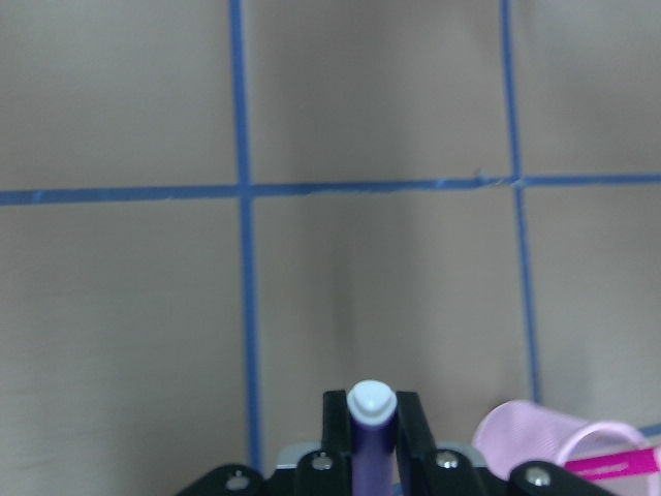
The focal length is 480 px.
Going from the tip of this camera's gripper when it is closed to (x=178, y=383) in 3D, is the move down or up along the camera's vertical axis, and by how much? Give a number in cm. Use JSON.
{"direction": "down", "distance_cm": 3.8}

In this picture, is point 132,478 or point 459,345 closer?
point 132,478

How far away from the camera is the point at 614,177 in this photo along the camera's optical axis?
0.473 metres

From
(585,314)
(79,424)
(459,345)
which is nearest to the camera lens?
(79,424)

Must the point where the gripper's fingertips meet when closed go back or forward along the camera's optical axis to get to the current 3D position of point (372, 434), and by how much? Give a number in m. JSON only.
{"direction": "back", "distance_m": 0.030}

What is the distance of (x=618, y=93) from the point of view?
0.485 meters

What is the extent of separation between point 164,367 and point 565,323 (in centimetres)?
34.7

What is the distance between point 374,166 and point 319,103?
69 millimetres

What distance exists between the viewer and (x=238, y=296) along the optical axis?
0.360 metres

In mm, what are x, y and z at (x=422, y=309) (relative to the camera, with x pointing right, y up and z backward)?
(75, -50, -401)

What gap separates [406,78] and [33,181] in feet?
0.996

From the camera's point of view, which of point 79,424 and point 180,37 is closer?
point 79,424

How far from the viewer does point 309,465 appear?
111mm

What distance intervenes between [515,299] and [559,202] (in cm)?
10.5

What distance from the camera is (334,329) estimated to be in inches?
14.86

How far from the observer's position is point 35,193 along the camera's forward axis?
0.329 m

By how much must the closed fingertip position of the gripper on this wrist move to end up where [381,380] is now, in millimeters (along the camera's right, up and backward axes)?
(26, -47, -224)

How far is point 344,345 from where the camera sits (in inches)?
14.90

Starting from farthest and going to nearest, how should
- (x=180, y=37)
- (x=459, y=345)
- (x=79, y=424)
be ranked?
(x=459, y=345) → (x=180, y=37) → (x=79, y=424)

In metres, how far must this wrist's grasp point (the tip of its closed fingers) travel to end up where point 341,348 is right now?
0.218

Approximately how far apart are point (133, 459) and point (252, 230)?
0.590ft

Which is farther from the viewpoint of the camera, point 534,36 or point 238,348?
point 534,36

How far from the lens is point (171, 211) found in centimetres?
35.3

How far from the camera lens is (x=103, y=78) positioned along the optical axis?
1.148 feet

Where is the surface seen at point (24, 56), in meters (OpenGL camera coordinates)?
(-0.218, 0.137, -0.336)

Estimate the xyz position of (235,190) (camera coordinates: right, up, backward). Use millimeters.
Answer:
(-75, 46, -368)

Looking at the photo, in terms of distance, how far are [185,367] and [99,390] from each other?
5.7 cm
